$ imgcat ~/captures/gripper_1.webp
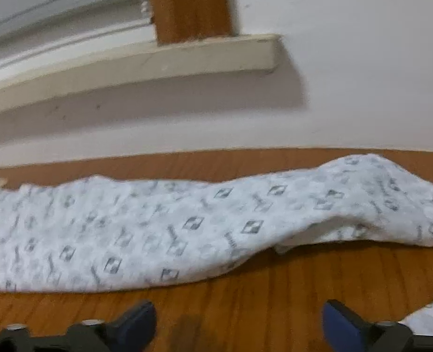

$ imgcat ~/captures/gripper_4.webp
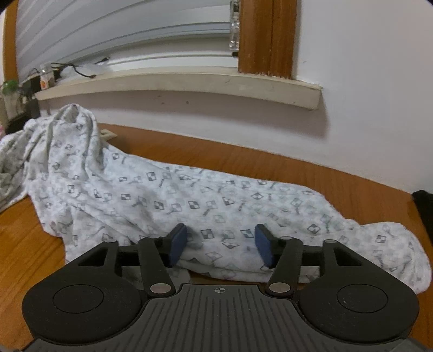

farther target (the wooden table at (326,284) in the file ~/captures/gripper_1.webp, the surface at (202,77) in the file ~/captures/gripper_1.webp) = the surface at (202,77) in the file ~/captures/gripper_1.webp
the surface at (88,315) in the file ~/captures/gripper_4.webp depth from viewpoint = 4 cm
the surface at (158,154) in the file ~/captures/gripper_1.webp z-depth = 37 cm
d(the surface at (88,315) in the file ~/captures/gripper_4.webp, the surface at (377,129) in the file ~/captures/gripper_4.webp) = 32 cm
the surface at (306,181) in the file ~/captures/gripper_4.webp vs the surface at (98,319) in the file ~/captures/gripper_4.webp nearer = the surface at (98,319) in the file ~/captures/gripper_4.webp
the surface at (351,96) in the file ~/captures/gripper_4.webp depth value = 21 cm
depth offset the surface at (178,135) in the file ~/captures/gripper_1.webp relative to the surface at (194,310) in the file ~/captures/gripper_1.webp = 18 cm
